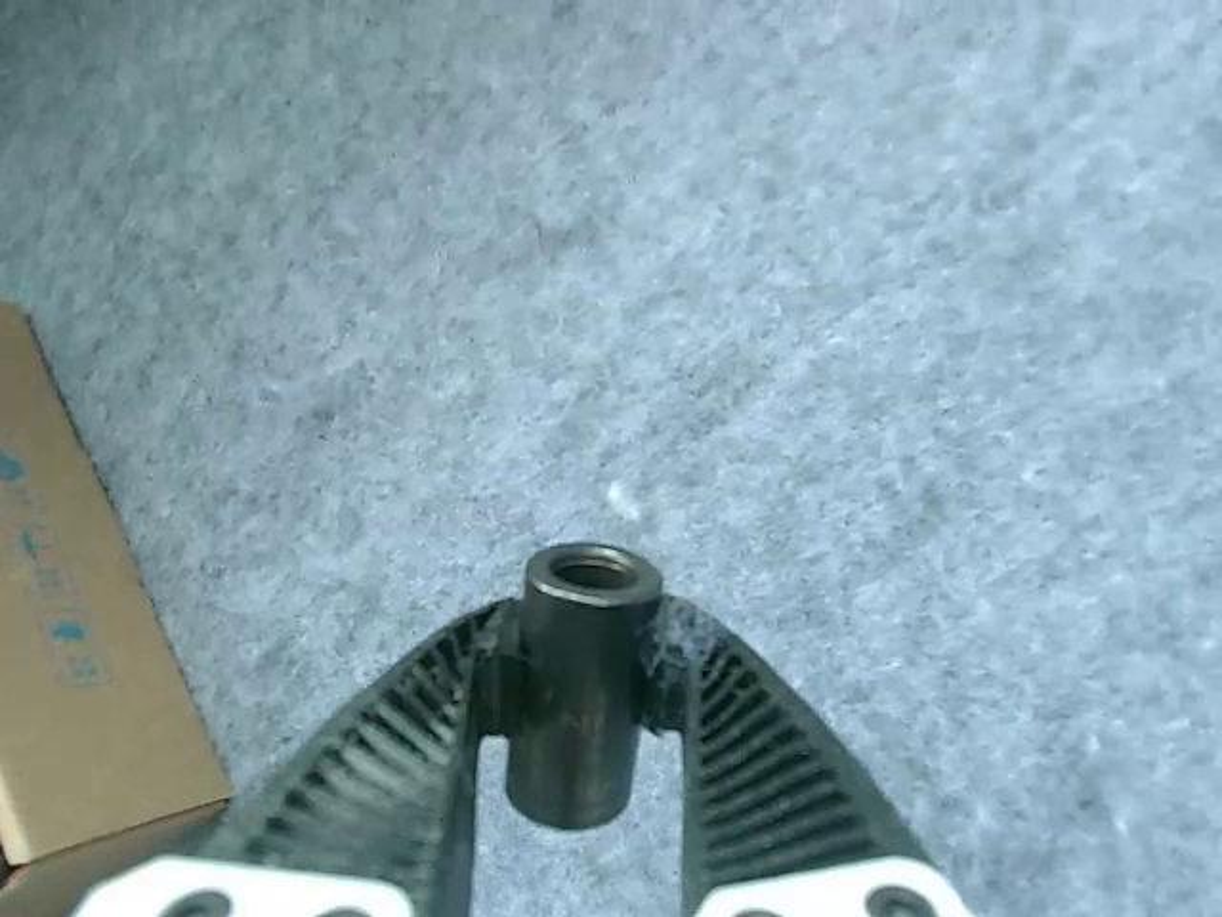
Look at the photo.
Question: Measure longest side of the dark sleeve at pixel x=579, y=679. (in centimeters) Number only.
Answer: 4.0

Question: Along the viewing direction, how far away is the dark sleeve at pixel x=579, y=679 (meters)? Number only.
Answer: 0.111

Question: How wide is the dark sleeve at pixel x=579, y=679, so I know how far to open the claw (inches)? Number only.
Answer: 0.7

